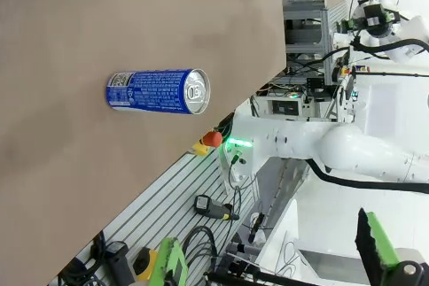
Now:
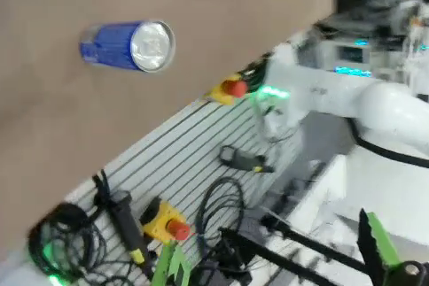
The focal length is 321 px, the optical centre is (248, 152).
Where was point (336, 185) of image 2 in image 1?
[292, 227]
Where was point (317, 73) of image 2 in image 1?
[277, 122]
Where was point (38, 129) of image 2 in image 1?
[65, 171]
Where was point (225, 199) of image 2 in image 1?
[200, 248]
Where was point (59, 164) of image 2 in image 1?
[83, 207]
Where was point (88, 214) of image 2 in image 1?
[87, 267]
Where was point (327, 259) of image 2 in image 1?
out of view
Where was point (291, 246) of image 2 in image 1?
out of view
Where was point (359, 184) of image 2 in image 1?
[301, 231]
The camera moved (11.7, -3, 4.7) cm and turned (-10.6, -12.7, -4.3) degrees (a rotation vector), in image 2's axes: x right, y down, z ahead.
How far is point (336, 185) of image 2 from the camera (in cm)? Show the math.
Match in image 1: (292, 227)
Lens distortion: small
Corrected for the turn = (292, 227) rotated by (10.6, 12.7, 4.3) degrees = (362, 174)
Parallax in x = 362 − 336 = 26 px
Pixels from centre = 362 − 248 = 114 px
Depth = (focal length × move right − pixels from centre × move ahead) ÷ parallax = (321 × 11.7 − 114 × 4.7) ÷ 26 = (3755.7 − 535.8) ÷ 26 = 3219.9 ÷ 26 = 123.8 cm
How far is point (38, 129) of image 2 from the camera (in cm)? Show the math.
Match in image 1: (65, 171)
Lens distortion: too large to triangulate
Depth by eye ≈ 33.0 cm
